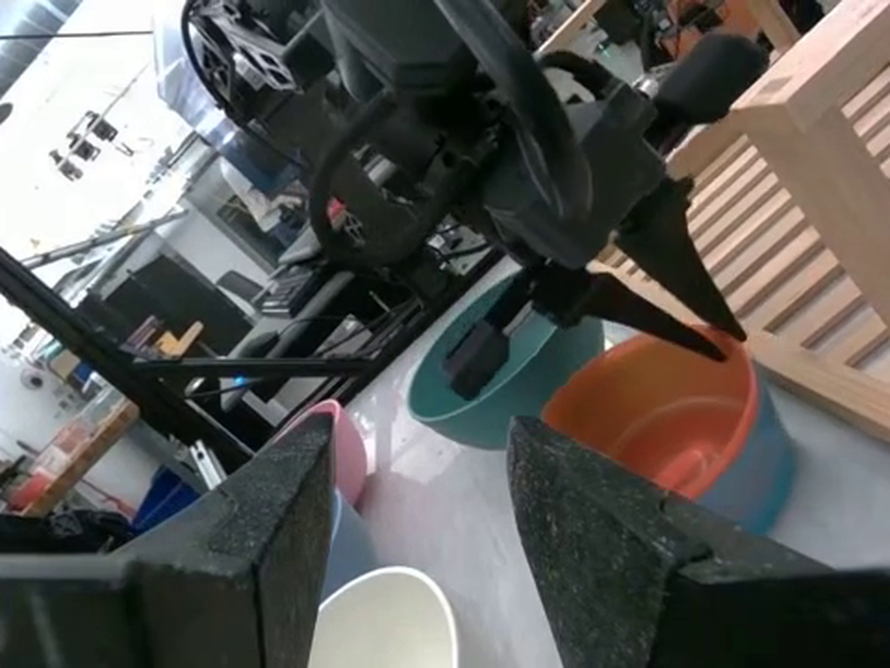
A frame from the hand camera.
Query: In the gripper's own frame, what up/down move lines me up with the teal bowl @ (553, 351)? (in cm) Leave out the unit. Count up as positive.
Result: -7.0
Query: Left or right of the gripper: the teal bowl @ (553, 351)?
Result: right
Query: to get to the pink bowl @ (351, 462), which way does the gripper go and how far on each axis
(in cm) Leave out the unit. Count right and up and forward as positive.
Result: [-2.8, -22.8, +35.5]
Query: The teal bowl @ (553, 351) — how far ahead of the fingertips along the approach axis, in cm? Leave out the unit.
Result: 22.0
